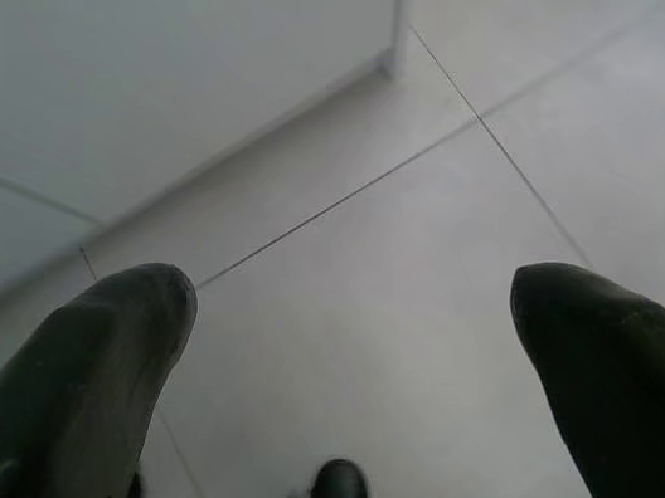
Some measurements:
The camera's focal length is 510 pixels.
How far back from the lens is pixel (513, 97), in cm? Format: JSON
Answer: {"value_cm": 67.4}
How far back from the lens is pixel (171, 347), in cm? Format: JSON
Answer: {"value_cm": 9.4}
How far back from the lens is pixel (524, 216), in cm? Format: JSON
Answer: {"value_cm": 64.9}
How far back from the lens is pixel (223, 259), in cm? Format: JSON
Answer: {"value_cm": 70.3}
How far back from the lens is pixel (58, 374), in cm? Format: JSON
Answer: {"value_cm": 6.1}
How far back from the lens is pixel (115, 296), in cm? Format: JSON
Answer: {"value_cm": 7.9}
